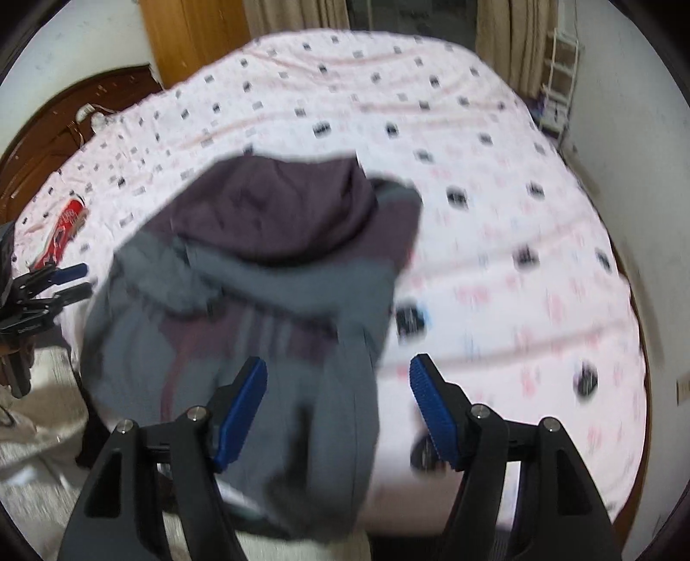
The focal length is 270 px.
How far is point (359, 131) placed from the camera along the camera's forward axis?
1.378 ft

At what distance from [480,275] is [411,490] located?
0.185 metres

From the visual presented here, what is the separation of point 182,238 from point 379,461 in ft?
0.867

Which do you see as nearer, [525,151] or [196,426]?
[196,426]

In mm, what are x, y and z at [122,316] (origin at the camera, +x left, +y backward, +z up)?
(245, -227, -29)

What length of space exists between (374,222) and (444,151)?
23.5cm

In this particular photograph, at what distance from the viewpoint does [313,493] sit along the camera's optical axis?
0.131 m

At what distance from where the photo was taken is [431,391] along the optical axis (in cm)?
8.5

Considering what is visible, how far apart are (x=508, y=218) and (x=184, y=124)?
988 mm

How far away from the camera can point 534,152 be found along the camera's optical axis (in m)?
0.342

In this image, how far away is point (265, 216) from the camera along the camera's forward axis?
24.7cm

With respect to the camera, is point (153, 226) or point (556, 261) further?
point (153, 226)

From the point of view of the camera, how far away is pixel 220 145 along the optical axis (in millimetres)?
474

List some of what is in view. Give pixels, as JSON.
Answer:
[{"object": "red packet", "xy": [65, 229]}]

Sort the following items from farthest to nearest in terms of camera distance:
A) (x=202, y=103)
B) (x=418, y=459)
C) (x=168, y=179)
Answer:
(x=202, y=103) > (x=168, y=179) > (x=418, y=459)

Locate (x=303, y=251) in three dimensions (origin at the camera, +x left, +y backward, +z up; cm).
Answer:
(2.9, -21.6, 3.2)

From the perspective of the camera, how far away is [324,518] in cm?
12.4

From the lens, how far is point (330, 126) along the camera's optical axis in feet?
1.442
